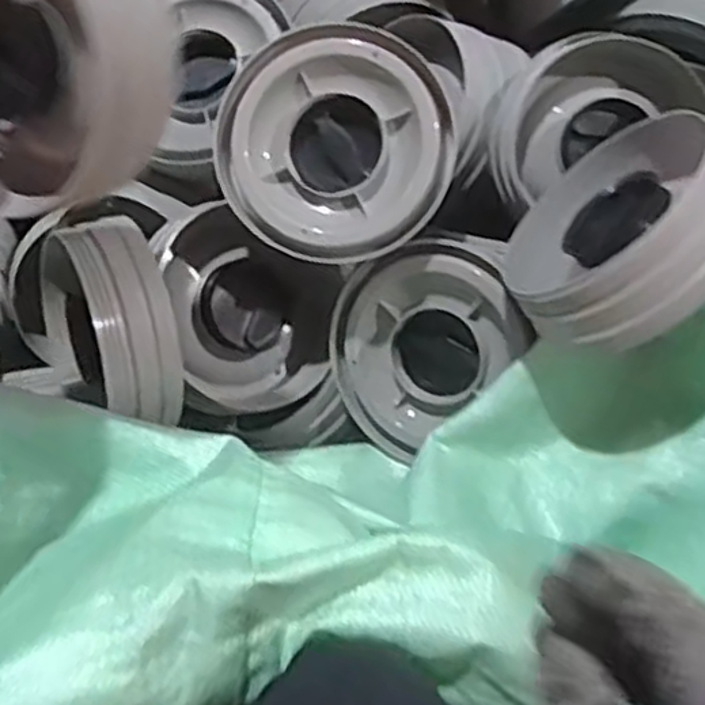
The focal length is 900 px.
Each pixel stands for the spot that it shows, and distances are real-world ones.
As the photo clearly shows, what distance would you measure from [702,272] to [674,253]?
0.060ft

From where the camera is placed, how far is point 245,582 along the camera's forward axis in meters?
0.430

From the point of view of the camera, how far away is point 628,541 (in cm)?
56.8

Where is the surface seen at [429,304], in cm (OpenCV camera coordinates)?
(5.5, -3.4, 63.7)

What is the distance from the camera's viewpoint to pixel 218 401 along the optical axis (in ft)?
2.264

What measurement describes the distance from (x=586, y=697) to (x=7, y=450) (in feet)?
1.462

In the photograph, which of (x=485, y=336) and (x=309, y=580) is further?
(x=485, y=336)

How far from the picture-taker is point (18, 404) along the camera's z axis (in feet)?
1.975

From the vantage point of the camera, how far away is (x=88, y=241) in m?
0.616

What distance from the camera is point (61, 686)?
400mm

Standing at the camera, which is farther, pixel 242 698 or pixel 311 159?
pixel 311 159

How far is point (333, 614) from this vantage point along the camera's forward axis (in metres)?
0.460

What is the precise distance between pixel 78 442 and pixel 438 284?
0.850 feet

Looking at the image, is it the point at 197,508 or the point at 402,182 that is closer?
the point at 197,508

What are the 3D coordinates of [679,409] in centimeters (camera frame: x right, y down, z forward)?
(20.8, 3.5, 58.0)

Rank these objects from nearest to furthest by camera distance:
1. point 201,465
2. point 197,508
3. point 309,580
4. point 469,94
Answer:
1. point 309,580
2. point 197,508
3. point 201,465
4. point 469,94

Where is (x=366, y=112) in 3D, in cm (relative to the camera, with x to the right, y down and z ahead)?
(0.9, -16.3, 59.8)

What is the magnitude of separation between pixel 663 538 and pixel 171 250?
38.6cm

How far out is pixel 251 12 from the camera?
67.3 centimetres

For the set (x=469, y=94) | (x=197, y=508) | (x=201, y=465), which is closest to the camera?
(x=197, y=508)

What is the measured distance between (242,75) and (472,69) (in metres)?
0.174

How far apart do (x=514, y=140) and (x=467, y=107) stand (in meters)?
0.042

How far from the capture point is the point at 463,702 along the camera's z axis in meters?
0.466
